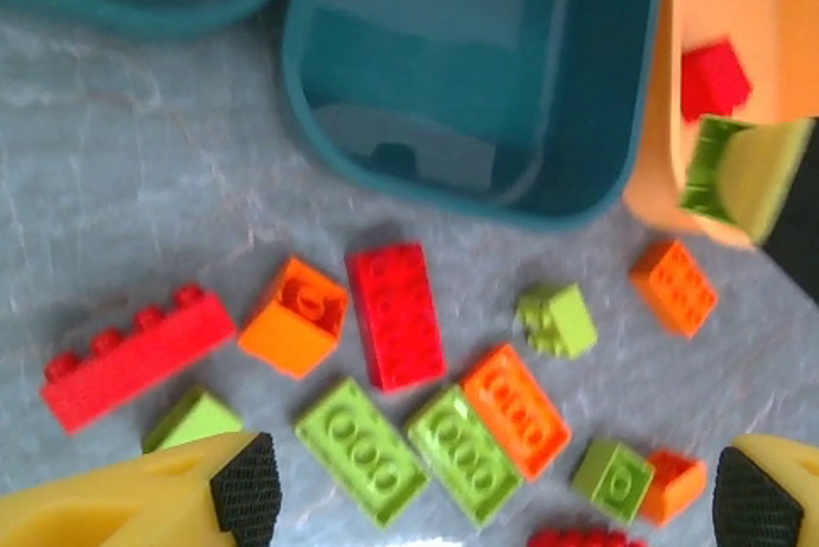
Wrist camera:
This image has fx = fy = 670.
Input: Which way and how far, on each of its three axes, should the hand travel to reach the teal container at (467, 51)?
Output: left: 1.6 centimeters, then up: 0.0 centimeters, then forward: 27.5 centimeters
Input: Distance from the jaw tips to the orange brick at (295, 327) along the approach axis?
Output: roughly 15.0 centimeters
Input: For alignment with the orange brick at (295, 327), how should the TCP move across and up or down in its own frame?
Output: left: 8.0 centimeters, then down: 8.3 centimeters
